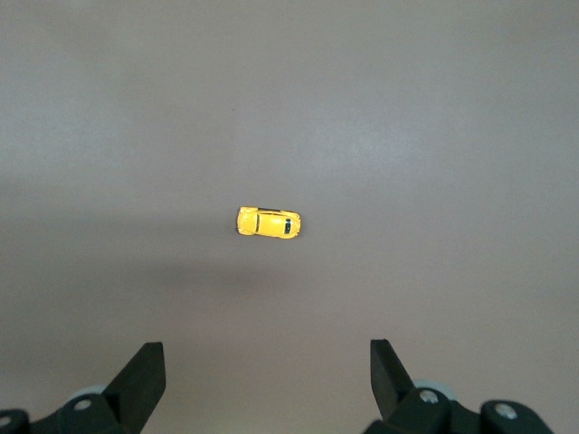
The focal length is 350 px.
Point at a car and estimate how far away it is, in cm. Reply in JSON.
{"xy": [278, 223], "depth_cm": 56.4}
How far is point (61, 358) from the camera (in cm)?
64.7
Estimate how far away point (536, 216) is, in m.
0.589
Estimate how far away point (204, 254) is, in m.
0.616
